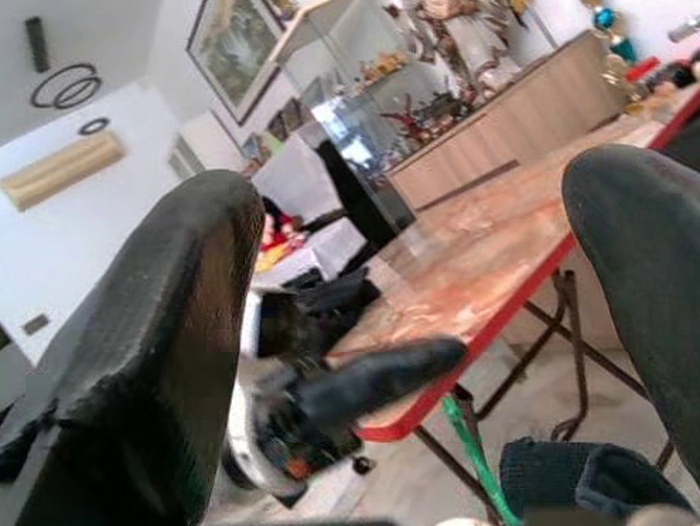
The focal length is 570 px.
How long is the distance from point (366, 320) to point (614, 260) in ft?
2.832

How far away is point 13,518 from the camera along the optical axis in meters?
0.056

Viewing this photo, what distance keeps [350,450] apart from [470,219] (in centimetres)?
80.5

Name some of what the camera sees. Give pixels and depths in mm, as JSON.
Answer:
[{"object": "marble table", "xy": [505, 241], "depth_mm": 808}]

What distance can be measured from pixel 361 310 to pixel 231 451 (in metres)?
0.699

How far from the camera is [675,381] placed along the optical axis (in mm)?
75

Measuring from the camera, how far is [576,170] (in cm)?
9.5

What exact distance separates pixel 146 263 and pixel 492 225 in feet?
2.917

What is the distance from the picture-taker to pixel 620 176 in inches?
3.23

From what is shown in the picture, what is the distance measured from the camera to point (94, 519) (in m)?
0.066

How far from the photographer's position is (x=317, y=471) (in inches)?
11.84

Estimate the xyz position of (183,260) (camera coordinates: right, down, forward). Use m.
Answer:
(-0.020, 0.000, 0.068)

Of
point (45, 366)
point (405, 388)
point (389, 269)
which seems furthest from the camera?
point (389, 269)

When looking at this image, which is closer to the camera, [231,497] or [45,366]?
[45,366]

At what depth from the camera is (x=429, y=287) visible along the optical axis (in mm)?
863

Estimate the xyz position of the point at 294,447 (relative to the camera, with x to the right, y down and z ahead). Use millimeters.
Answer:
(-27, 93, 293)

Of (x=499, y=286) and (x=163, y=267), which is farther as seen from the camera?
(x=499, y=286)

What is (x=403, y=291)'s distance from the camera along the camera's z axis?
94.1 centimetres
